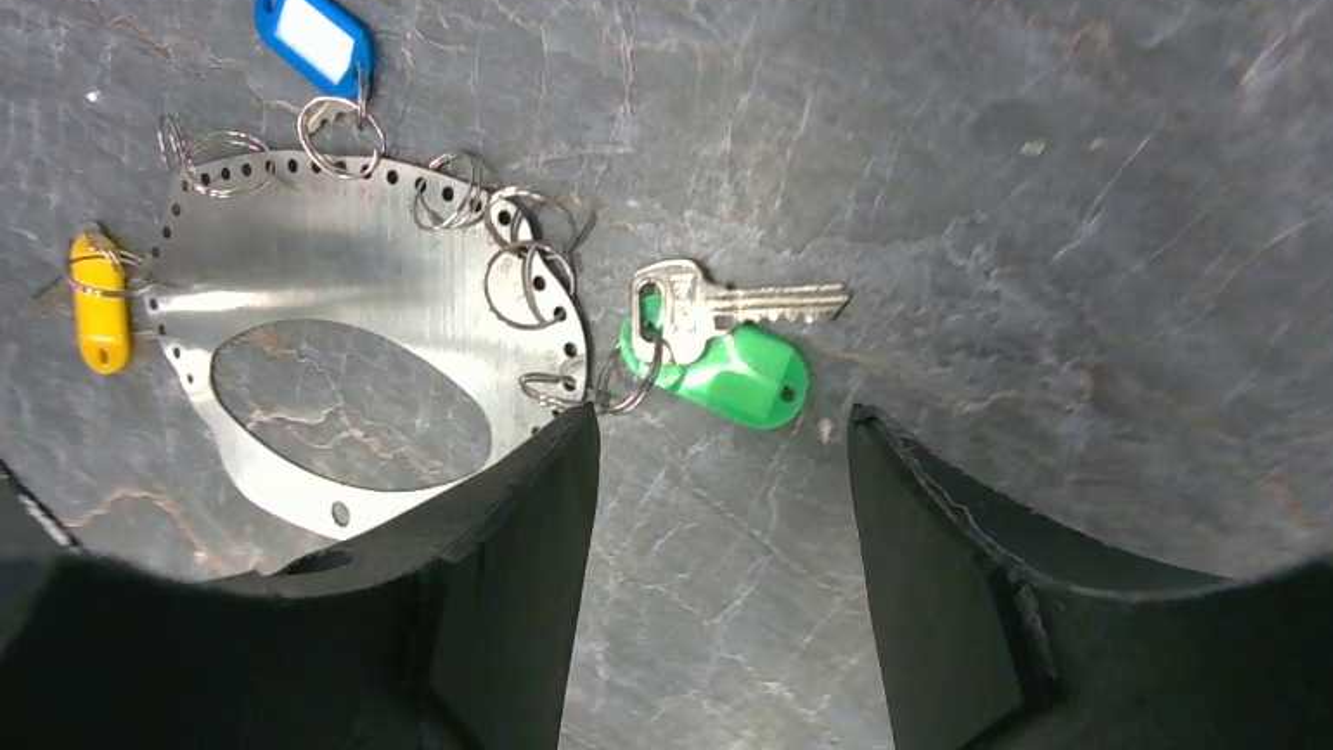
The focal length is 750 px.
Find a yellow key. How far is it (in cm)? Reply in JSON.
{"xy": [97, 305], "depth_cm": 25.6}
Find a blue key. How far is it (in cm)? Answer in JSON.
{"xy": [314, 26], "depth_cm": 20.6}
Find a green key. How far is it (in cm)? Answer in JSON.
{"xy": [734, 376], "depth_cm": 17.6}
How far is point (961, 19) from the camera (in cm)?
15.1
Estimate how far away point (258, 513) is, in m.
0.248
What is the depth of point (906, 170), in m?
0.159
